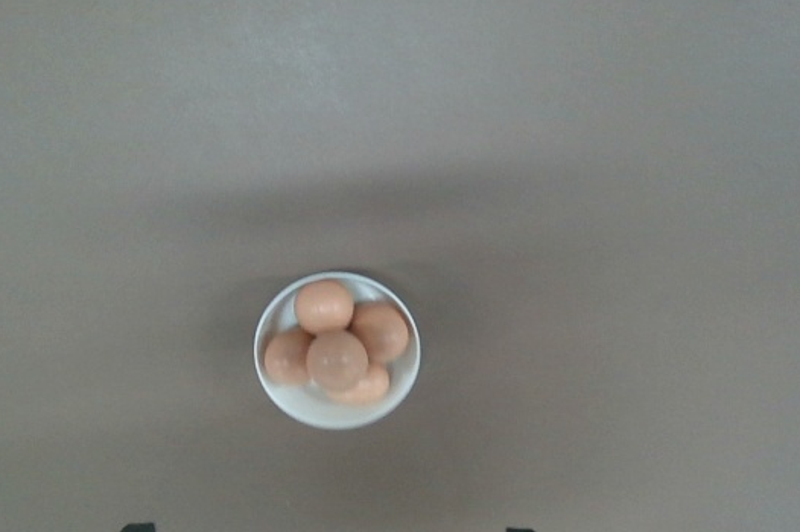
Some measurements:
The brown egg at column 326, row 303 less wide than 0.8 inches? -> No.
If you measured straight from the bowl at column 304, row 402 to the brown egg at column 326, row 303 with a ruler, what would you get, in inches? -> 3.3
What's the z-distance of the bowl at column 304, row 402 from the camera, in inches? -> 17.4
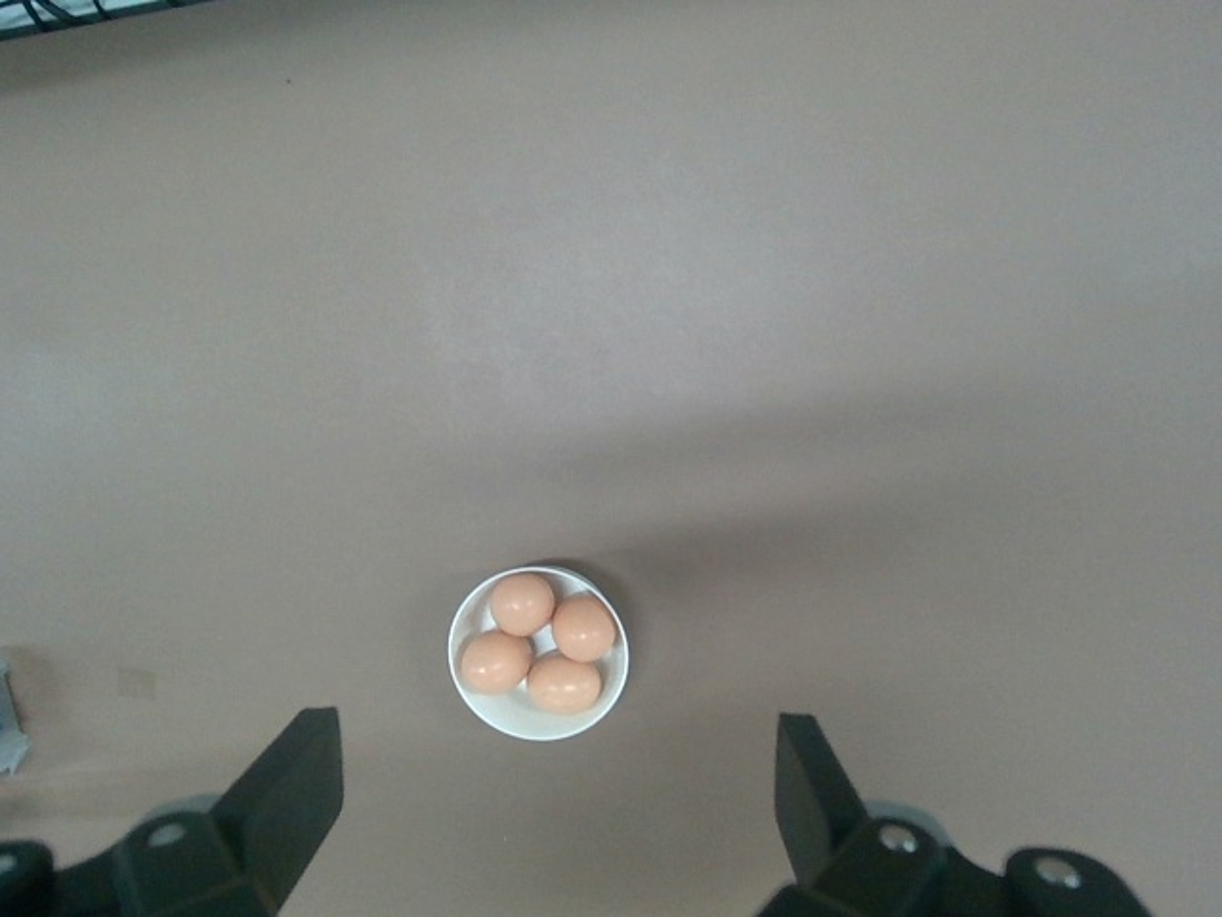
If you measured straight from the brown egg at column 583, row 625 to the bowl at column 510, row 715 with a ruler, what would you get, in inches? -> 3.5
What's the z-distance of the bowl at column 510, row 715 from the camera, in inches? -> 19.7
